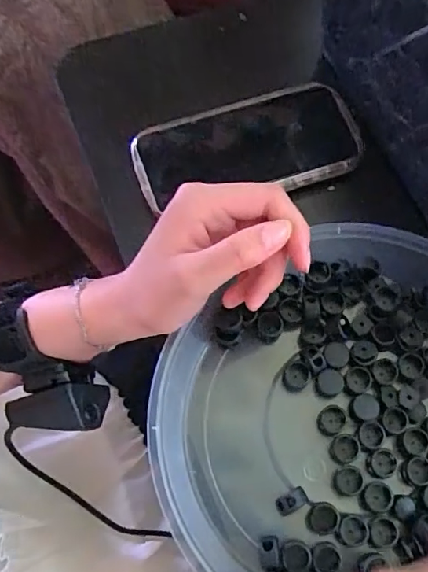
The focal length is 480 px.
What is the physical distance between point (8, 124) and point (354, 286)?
0.486 meters

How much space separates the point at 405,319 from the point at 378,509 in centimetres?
11.8

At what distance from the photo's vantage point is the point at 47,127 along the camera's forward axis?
0.641m

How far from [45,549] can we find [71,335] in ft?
0.554

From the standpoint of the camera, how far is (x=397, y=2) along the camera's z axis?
0.290 meters

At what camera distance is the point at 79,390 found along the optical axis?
320 mm

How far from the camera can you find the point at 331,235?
0.308 meters

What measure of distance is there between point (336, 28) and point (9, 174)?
59.6 centimetres

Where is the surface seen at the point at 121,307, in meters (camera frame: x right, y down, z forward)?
(-0.049, 0.014, 0.276)

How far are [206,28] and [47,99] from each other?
0.866ft

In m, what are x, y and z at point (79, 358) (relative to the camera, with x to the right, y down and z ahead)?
(-0.084, 0.049, 0.325)

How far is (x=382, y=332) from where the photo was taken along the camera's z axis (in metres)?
0.304

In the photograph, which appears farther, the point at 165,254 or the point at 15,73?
the point at 15,73

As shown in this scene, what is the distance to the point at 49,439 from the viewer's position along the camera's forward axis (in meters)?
0.450

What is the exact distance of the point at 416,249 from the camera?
29.9 centimetres

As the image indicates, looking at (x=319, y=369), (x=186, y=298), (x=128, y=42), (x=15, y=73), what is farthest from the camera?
(x=15, y=73)

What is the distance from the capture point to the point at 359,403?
279 millimetres

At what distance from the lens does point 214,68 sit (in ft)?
1.368

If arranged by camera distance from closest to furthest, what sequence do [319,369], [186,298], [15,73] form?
[186,298] < [319,369] < [15,73]

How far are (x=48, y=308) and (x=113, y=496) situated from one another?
0.229m

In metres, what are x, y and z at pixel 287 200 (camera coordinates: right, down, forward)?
(0.039, -0.041, 0.245)

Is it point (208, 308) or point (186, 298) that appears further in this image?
point (208, 308)

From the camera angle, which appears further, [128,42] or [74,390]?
[128,42]
